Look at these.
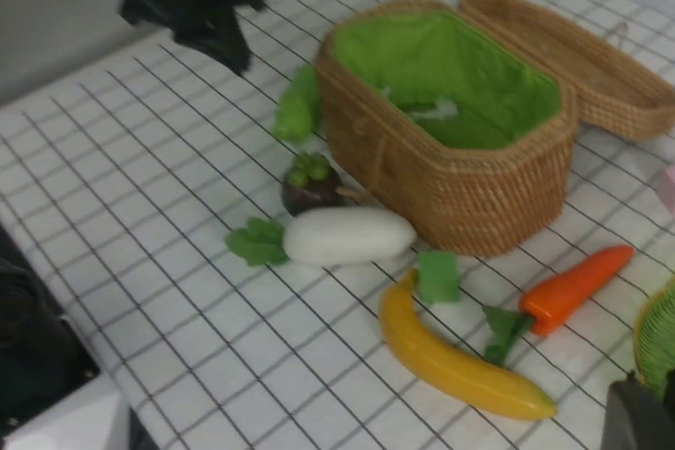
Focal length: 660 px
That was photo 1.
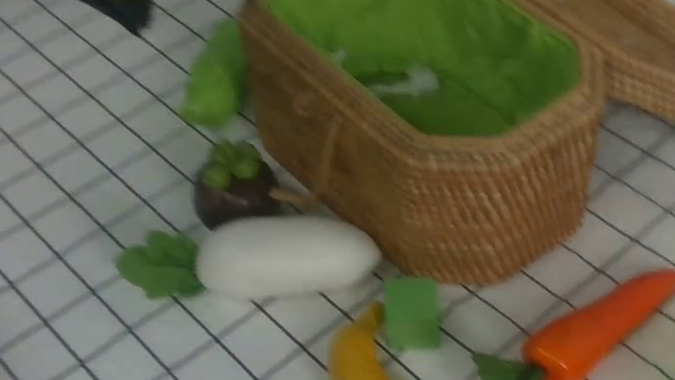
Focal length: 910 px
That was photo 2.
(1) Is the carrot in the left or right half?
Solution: Right.
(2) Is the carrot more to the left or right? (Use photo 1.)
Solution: Right.
